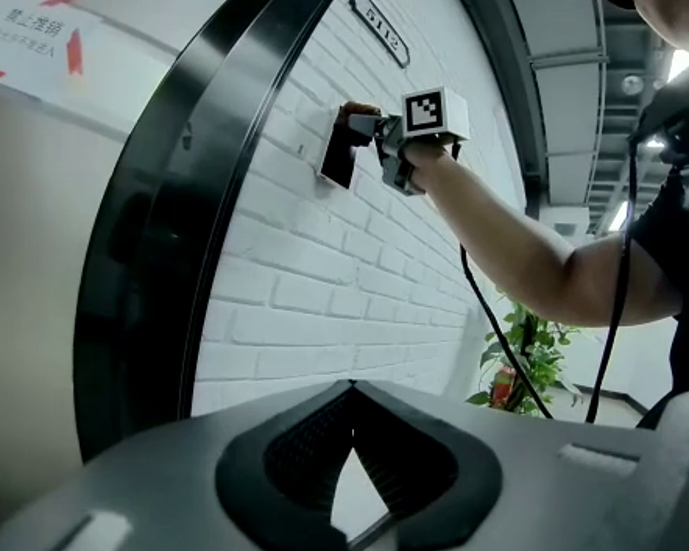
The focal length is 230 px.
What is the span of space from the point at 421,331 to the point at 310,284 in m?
0.519

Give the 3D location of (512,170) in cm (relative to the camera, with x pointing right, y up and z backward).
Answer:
(175.4, 109.5, -201.3)

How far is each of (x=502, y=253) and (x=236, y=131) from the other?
385 millimetres

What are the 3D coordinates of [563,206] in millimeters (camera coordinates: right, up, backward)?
(3540, 1097, -2861)

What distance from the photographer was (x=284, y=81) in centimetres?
32.5

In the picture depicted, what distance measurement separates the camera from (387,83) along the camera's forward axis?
1.693 ft

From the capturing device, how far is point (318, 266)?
443mm

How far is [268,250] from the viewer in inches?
14.52

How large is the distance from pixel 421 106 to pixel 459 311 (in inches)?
39.15

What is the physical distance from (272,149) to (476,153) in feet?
3.911

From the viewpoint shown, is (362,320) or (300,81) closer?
(300,81)

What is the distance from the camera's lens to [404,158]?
32.9 centimetres

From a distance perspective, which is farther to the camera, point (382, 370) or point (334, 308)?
point (382, 370)

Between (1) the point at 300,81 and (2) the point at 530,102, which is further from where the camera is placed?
(2) the point at 530,102

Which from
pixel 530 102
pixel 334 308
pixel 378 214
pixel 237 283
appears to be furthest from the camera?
pixel 530 102

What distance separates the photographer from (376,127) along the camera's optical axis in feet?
1.105

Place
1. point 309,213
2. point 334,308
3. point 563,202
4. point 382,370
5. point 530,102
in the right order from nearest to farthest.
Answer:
point 309,213 → point 334,308 → point 382,370 → point 530,102 → point 563,202

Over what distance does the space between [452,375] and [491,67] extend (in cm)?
258.5

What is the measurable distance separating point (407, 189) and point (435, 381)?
92.6 cm

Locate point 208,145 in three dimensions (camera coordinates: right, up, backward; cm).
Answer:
(-16.8, 15.7, -24.4)

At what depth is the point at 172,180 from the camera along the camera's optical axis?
0.735ft

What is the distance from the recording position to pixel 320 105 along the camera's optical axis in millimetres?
392

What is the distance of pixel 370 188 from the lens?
51.9 centimetres
